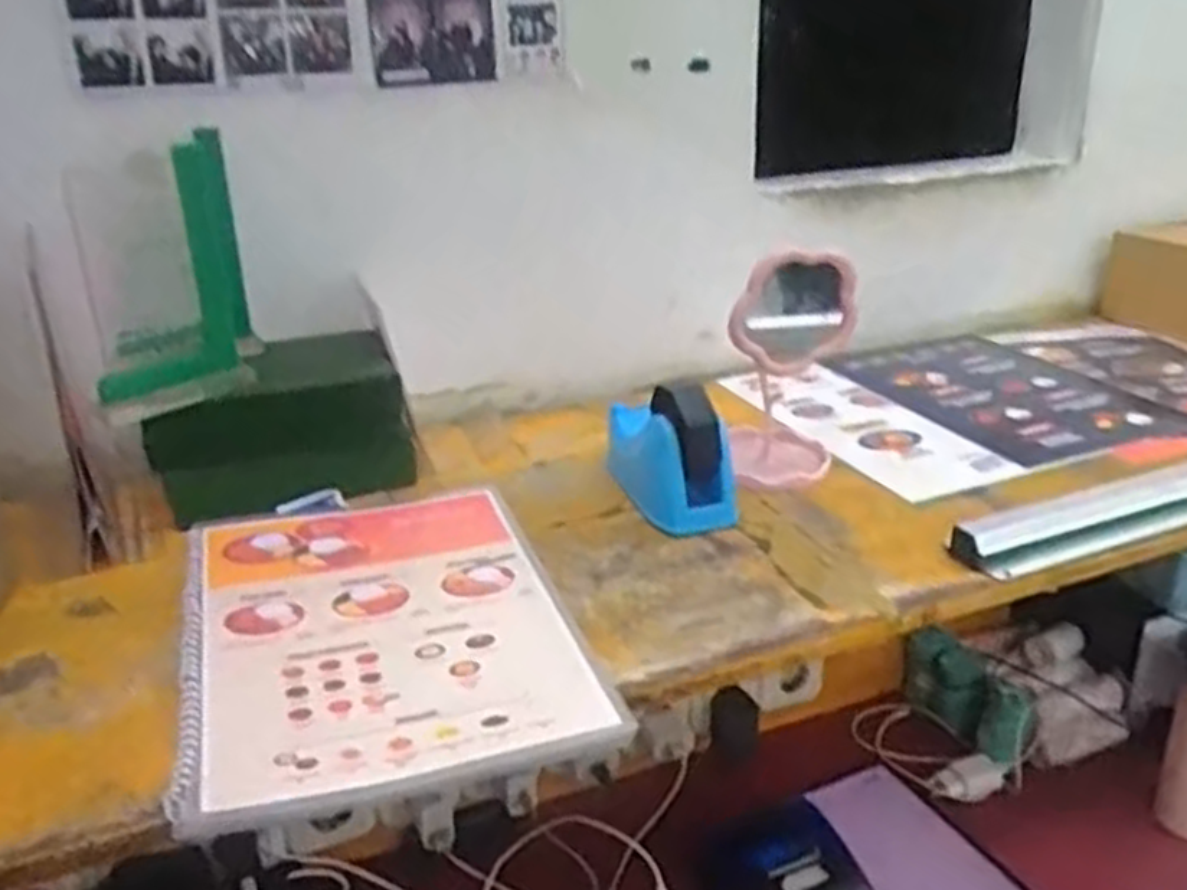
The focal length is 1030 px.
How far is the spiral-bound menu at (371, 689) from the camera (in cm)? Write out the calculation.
Opposite edges: (180, 719), (636, 722)
Actual span ≈ 28.4 cm
Span in the image = sqrt((636 - 180)^2 + (722 - 719)^2) = 456 px
Depth = focal length * actual span / span in the image = 1030 * 28.4 / 456 = 64.1 cm
